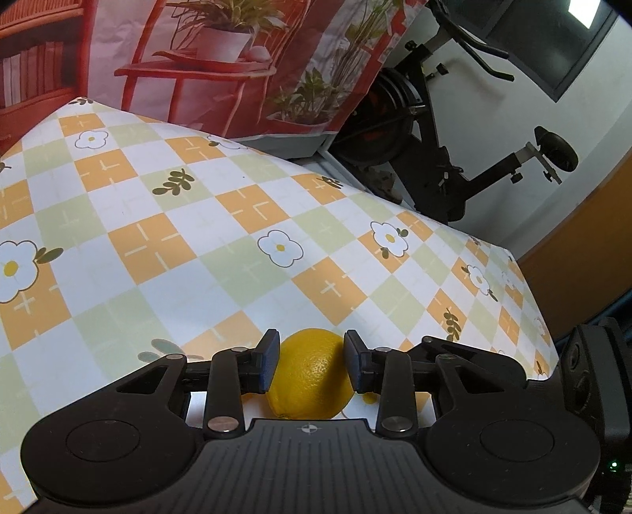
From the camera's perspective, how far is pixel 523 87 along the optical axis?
879mm

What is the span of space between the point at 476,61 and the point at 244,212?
54.32 inches

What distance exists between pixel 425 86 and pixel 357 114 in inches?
13.35

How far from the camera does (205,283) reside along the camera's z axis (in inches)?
8.31

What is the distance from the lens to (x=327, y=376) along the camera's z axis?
0.146 meters

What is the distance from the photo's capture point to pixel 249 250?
0.814ft

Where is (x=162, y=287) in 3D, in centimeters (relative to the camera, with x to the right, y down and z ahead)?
(-10.5, 1.4, 19.3)

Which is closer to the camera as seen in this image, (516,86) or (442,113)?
(516,86)

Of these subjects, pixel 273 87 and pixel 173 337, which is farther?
pixel 273 87

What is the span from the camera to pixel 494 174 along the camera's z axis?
3.080ft

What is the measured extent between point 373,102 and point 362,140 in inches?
7.34

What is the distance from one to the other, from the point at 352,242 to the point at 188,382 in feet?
0.839

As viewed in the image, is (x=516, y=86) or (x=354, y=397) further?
(x=516, y=86)

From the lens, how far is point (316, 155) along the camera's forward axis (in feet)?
4.154

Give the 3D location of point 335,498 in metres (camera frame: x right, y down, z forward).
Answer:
(0.004, 0.039, 0.038)

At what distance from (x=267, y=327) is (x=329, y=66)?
93.2 centimetres

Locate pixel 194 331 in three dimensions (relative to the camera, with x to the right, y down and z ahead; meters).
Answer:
(-0.078, 0.043, 0.187)

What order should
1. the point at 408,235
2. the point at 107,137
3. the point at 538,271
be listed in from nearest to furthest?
1. the point at 107,137
2. the point at 408,235
3. the point at 538,271

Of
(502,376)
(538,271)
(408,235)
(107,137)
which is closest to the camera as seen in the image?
(502,376)

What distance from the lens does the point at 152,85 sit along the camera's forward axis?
497 mm

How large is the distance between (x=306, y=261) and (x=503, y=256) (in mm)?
497

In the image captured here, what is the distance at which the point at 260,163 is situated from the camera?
0.333 m

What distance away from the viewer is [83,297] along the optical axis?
15.8 centimetres
